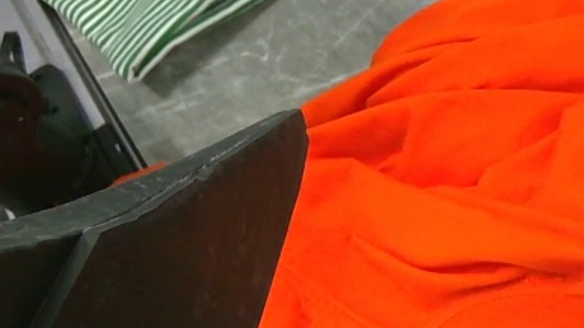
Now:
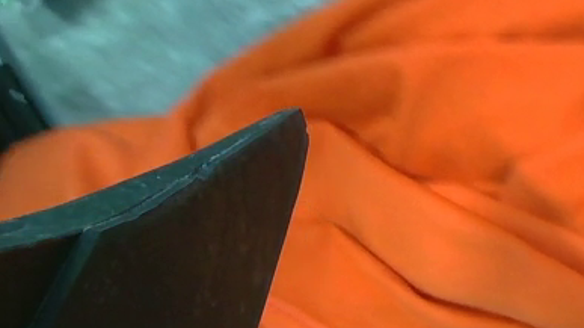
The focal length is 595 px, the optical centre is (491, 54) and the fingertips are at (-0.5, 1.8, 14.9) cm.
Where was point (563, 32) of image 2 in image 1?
[518, 85]
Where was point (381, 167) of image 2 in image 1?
[392, 180]
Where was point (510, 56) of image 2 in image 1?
[484, 99]
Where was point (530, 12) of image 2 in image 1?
[497, 72]
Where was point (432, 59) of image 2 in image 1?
[431, 102]
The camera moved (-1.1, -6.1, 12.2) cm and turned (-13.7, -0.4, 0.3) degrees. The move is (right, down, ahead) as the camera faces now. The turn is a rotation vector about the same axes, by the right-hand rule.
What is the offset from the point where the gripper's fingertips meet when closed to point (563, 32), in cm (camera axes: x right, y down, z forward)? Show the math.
Match in image 1: (518, 85)
Lens distortion: small
With the camera's turn undone = (518, 85) rotated by (13.7, 0.4, -0.3) degrees = (522, -59)
Disparity in y = -59 - 32 = -91 px
Pixels from centre = -59 - 54 = -113 px
Depth = (focal length × move down - pixels from centre × move ahead) / disparity = (595 × (-6.1) - (-113) × 12.2) / (-91) = (-3629.5 - (-1378.6)) / (-91) = -2250.9 / (-91) = 24.7 cm
Right of the camera = (x - centre x) × depth / focal length = (563 - 491) × 24.7 / 595 = 3.0 cm
Down from the camera = (y - centre y) × depth / focal length = (32 - 54) × 24.7 / 595 = -0.9 cm
Offset = (right, down, depth) - fingertips = (3.0, -0.9, 24.7) - (-0.5, 1.8, 14.9) = (3.5, -2.7, 9.8) cm
Between the fingers? no
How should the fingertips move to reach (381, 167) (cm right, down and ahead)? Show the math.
Match in image 1: (392, 180)
Lens distortion: small
With the camera's turn undone = (392, 180) rotated by (13.7, 0.4, -0.3) degrees = (399, 36)
Disparity in y = 36 - 167 = -131 px
Pixels from centre = 36 - 54 = -18 px
Depth = (focal length × move down - pixels from centre × move ahead) / disparity = (595 × (-6.1) - (-18) × 12.2) / (-131) = (-3629.5 - (-219.6)) / (-131) = -3409.9 / (-131) = 26.0 cm
Right of the camera = (x - centre x) × depth / focal length = (381 - 491) × 26.0 / 595 = -4.8 cm
Down from the camera = (y - centre y) × depth / focal length = (167 - 54) × 26.0 / 595 = 4.9 cm
Offset = (right, down, depth) - fingertips = (-4.8, 4.9, 26.0) - (-0.5, 1.8, 14.9) = (-4.3, 3.1, 11.1) cm
Between the fingers? no
